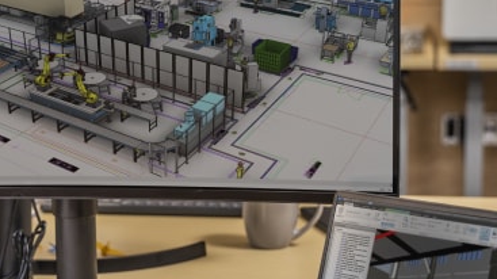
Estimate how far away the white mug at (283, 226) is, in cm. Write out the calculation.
Endpoints: (242, 210), (323, 213)
Actual size ≈ 12.8 cm
Size in the image = sqrt((323 - 242)^2 + (213 - 210)^2) = 81 px
Focal length ≈ 1170 px
Depth = focal length * actual size / size in the image = 1170 * 12.8 / 81 = 184.9 cm
